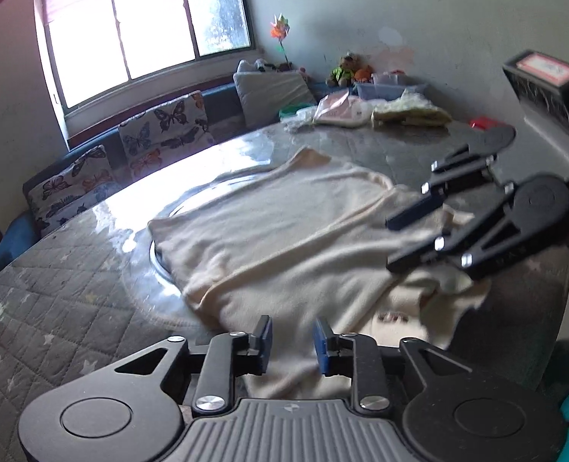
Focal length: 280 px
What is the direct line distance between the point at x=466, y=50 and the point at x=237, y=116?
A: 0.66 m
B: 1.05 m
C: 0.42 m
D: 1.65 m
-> D
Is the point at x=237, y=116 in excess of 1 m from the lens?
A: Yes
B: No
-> A
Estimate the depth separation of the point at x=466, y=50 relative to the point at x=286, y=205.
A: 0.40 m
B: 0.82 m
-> B
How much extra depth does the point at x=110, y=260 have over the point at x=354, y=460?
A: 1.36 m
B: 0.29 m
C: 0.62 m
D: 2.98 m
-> B
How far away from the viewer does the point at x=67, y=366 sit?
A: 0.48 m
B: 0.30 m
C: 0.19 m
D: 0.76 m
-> C
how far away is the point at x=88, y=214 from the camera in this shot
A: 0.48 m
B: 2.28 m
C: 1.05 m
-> A
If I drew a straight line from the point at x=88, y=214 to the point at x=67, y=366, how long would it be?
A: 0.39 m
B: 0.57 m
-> A
